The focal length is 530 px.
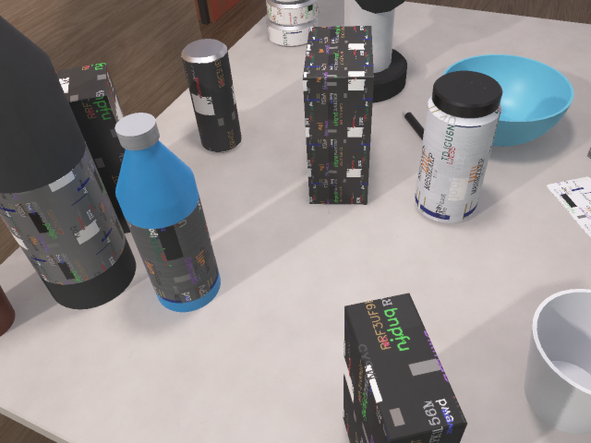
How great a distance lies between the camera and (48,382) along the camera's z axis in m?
0.465

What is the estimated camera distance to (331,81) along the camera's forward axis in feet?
1.605

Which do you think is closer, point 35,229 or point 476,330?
point 35,229

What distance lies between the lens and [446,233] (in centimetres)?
56.1

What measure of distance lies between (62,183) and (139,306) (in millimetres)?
153

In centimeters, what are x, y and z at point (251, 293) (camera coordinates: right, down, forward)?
(-4.3, 7.2, 52.0)

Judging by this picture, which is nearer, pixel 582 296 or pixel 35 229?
pixel 582 296

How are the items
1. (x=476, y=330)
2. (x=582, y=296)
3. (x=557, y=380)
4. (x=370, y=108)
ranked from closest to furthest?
(x=557, y=380) < (x=582, y=296) < (x=476, y=330) < (x=370, y=108)

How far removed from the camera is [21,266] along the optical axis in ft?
1.849

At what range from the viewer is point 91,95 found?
471mm

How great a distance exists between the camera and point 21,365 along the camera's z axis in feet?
1.568

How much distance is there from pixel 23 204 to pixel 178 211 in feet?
0.399

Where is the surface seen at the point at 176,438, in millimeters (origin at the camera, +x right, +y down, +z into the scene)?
(-95, 175, 423)

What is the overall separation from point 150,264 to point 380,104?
0.420 m

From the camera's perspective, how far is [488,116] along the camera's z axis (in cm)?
47.7

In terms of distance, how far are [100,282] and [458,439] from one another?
35.8cm

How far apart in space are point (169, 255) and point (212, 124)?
245 mm

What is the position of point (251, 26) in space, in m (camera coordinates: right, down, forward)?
(-0.210, -0.935, 2.521)

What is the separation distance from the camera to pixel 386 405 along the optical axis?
0.884ft

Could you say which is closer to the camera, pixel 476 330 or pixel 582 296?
pixel 582 296

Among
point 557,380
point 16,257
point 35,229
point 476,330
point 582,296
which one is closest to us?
point 557,380

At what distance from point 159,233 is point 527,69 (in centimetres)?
52.5

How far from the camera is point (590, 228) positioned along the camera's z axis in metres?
0.553
